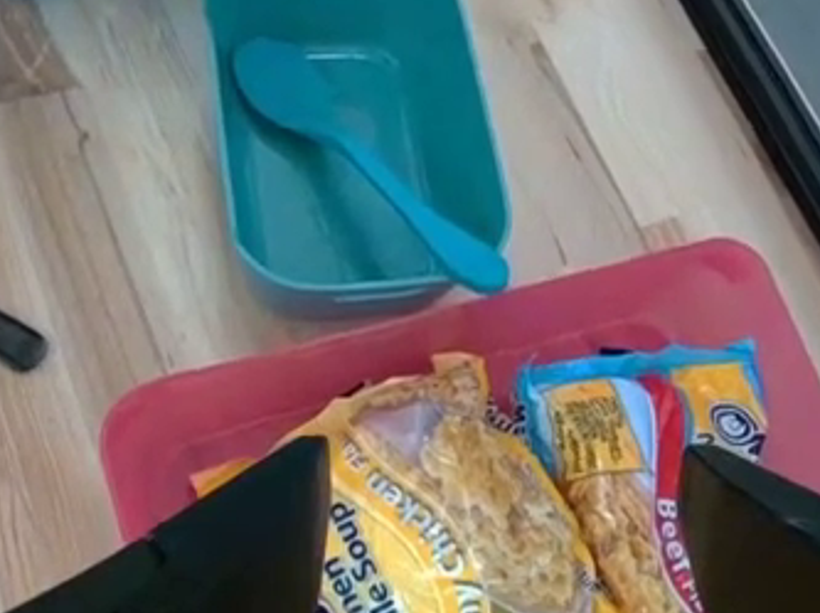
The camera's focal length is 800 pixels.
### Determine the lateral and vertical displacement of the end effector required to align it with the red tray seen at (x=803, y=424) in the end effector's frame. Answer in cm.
13.5 cm right and 8.7 cm down

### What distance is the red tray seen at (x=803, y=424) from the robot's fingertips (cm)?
24.7 cm

